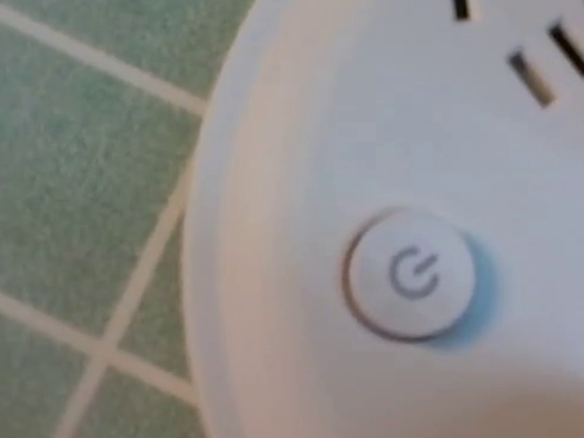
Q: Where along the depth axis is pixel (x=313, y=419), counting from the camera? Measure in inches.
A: 5.0
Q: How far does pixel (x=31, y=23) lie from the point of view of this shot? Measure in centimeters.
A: 16.1
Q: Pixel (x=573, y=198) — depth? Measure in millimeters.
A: 130
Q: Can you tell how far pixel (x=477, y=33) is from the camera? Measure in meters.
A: 0.132
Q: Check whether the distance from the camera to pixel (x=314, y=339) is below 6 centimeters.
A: no
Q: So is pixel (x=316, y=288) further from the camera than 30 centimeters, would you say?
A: no
